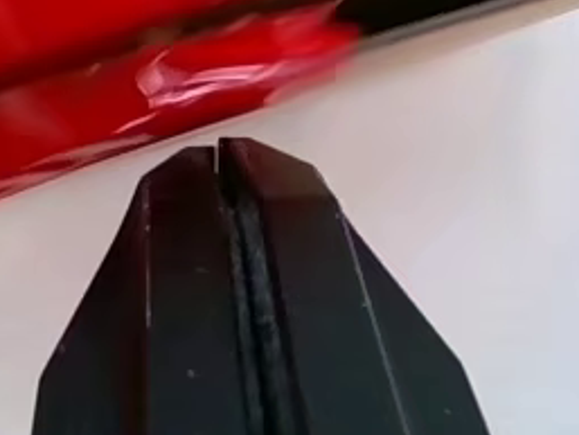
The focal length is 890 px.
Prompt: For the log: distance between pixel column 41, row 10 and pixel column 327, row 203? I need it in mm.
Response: 30 millimetres.

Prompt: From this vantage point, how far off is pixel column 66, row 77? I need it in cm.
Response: 7.5 centimetres.

